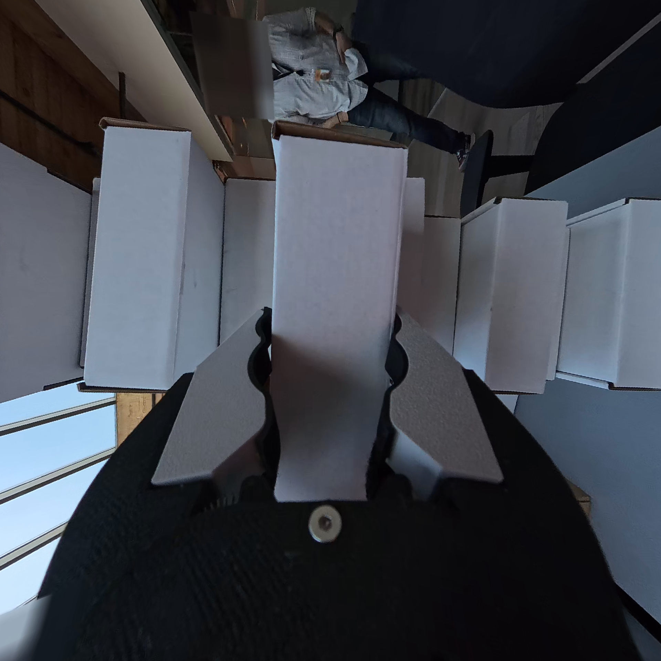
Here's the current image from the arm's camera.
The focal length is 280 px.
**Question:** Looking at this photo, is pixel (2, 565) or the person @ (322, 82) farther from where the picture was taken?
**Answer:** pixel (2, 565)

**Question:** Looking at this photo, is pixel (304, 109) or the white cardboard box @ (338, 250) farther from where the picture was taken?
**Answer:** pixel (304, 109)

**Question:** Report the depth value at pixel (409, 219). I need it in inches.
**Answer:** roughly 8.5 inches

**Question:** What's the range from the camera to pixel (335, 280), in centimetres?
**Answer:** roughly 11.0 centimetres

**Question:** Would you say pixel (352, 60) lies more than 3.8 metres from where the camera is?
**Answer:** no

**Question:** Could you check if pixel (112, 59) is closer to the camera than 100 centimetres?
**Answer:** no

